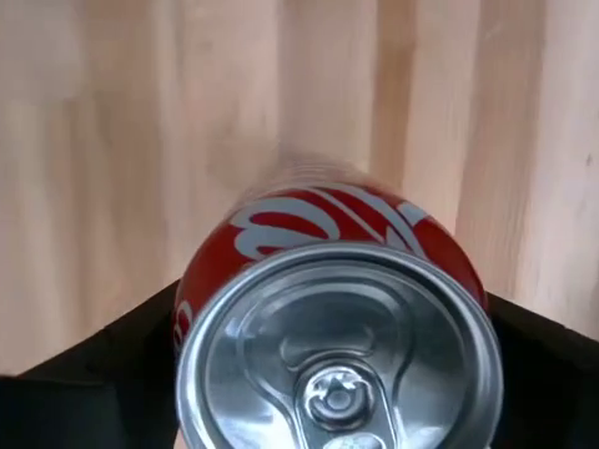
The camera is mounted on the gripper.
Distance between pixel column 15, row 114 and the lid near column 340, row 349 please
Use centimetres.
The distance is about 20.7 cm.
how far away is pixel column 483, row 165 from the camera in this shot
Use centimetres.
The camera is 19.0 cm from pixel column 483, row 165.
Could you figure out which of pixel column 212, row 282 and pixel column 396, row 36 is farther away?
My answer is pixel column 396, row 36.
Is it the case that the lid near column 340, row 349 is closer to the camera than pixel column 540, row 187?
Yes
how far apart pixel column 212, row 282 and pixel column 352, row 347
Use centimetres.
The distance is about 2.6 cm.
If I'm looking through this camera, how far away is pixel column 164, row 265? Use centimetres.
It's 21.3 cm away.
Give me the depth of pixel column 15, row 114. Use centimetres.
Approximately 19.4 cm.
